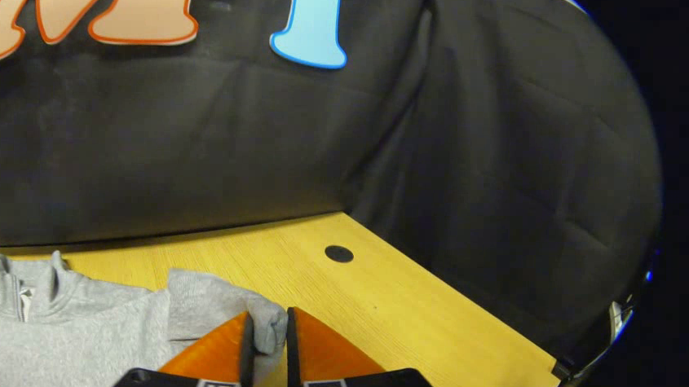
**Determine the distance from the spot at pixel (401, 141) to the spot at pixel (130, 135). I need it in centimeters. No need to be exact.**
roughly 56cm

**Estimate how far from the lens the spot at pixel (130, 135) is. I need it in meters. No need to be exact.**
The spot at pixel (130, 135) sits about 0.21m away.

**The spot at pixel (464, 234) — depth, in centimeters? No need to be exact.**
It's about 63cm away.

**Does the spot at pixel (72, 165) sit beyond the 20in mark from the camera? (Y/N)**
N

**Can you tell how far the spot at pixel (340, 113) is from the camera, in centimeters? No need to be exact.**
The depth is 44cm.

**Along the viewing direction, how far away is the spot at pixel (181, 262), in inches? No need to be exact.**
Roughly 11in.

